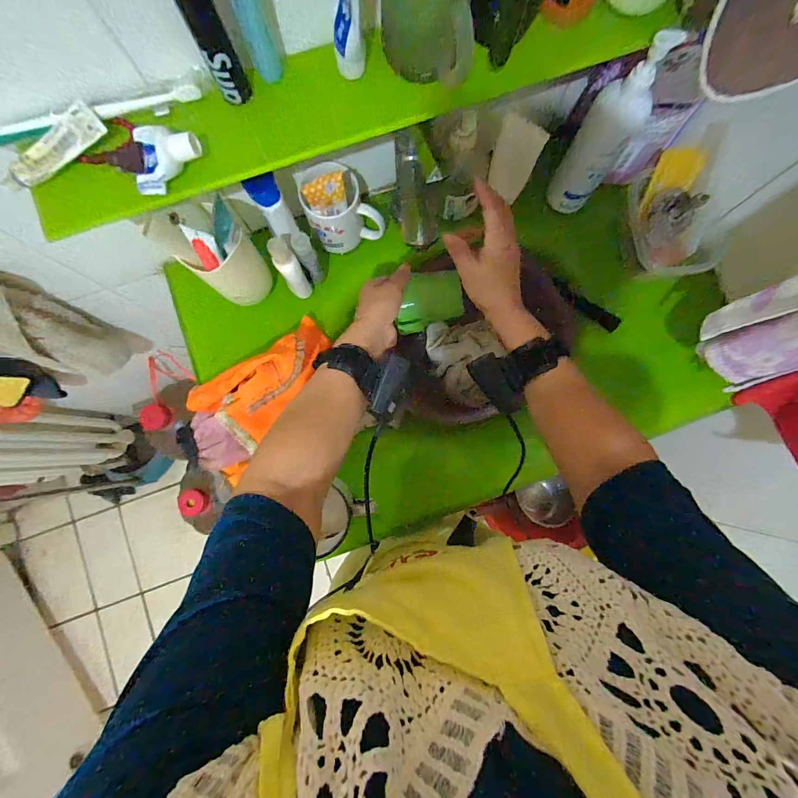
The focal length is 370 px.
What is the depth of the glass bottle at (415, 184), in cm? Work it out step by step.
Edge pixels: (397, 132), (426, 248)
Real size: about 14.7 cm
Apparent size = sqrt((426 - 397)^2 + (248 - 132)^2) = 120 px
Distance = focal length * real size / apparent size = 370 * 14.7 / 120 = 45.3 cm
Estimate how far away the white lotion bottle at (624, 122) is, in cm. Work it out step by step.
Edge pixels: (671, 29), (557, 212)
Real size: about 27.1 cm
Apparent size = sqrt((671 - 557)^2 + (212 - 29)^2) = 216 px
Distance = focal length * real size / apparent size = 370 * 27.1 / 216 = 46.4 cm
